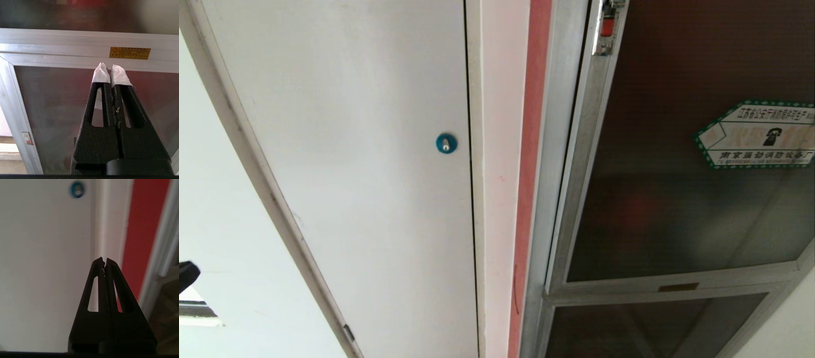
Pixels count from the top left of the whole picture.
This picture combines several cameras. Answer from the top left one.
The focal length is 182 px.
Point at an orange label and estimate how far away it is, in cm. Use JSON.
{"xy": [129, 52], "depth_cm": 39.3}
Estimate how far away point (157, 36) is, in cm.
37.6
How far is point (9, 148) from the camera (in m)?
1.02
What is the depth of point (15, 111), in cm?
54.6
